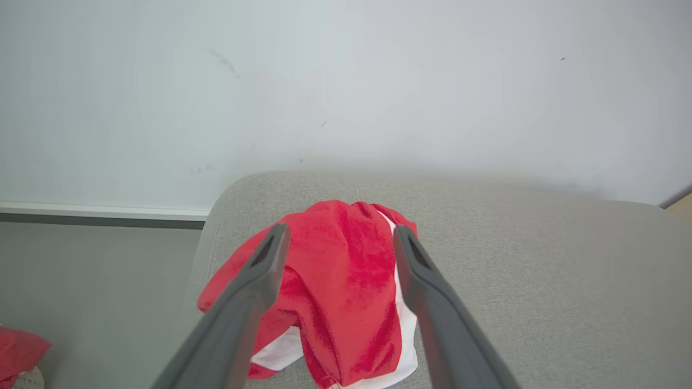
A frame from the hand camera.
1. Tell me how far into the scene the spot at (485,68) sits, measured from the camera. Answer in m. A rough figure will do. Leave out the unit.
0.37
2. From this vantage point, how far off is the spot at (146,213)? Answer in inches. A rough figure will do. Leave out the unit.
23
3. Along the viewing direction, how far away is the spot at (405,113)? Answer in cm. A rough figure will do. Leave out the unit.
43
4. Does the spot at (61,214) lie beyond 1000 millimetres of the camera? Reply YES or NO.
NO
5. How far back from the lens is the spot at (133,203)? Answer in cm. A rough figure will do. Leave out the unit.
57
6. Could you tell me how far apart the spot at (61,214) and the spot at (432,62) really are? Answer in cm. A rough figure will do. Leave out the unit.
82
